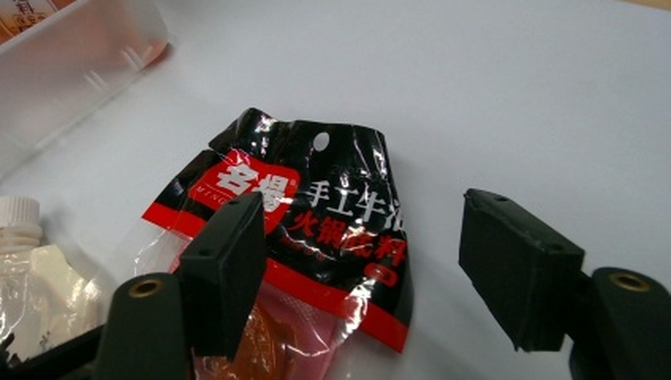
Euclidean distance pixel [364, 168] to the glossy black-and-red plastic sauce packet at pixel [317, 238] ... 1.2 inches
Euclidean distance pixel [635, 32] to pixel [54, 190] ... 11.8 inches
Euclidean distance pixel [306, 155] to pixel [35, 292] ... 4.8 inches
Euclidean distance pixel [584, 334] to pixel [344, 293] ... 2.4 inches
